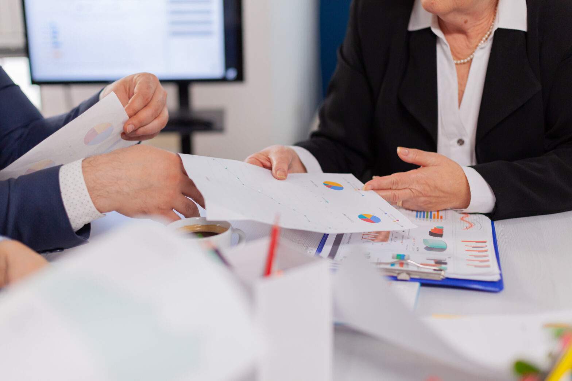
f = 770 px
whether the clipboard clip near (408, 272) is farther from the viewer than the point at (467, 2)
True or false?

false

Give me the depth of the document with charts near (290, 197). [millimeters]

From where the picture was taken, the document with charts near (290, 197) is about 1050 mm away.

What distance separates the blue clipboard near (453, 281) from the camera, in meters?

The blue clipboard near (453, 281) sits 0.913 m from the camera.

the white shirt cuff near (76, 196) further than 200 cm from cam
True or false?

false

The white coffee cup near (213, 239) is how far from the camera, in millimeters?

The white coffee cup near (213, 239) sits 921 mm from the camera.

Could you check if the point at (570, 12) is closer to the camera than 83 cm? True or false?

false

